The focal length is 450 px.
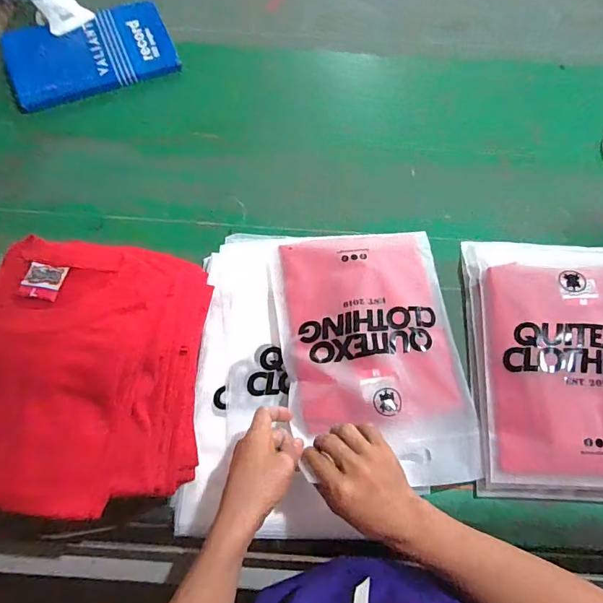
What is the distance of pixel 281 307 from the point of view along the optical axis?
623 mm

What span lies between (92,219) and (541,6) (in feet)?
3.229

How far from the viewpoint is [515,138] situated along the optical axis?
2.473 ft

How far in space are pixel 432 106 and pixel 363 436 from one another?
624 mm

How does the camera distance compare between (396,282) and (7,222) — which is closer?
(396,282)

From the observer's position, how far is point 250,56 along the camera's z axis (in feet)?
2.883

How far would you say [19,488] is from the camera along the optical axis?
45.0cm

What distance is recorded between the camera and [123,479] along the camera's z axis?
0.489 meters

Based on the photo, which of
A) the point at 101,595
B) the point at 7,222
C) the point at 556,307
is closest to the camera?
the point at 556,307

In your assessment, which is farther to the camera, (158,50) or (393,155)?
(158,50)

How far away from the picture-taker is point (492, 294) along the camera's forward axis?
0.587 metres

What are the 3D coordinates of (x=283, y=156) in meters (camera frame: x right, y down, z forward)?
(-0.027, -0.254, 0.792)

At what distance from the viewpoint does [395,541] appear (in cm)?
43.0

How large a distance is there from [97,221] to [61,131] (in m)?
0.205

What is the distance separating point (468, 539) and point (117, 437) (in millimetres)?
372

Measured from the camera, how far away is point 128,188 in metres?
0.776

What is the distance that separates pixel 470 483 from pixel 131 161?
2.391ft

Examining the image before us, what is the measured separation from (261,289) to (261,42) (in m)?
0.545

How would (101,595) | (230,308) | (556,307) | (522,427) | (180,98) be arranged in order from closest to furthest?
1. (522,427)
2. (556,307)
3. (230,308)
4. (180,98)
5. (101,595)

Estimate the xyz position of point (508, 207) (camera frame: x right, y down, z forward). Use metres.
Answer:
(0.355, -0.159, 0.724)

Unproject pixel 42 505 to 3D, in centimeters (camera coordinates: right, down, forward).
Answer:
(-24.3, 19.5, 45.4)

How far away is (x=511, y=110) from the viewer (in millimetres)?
778
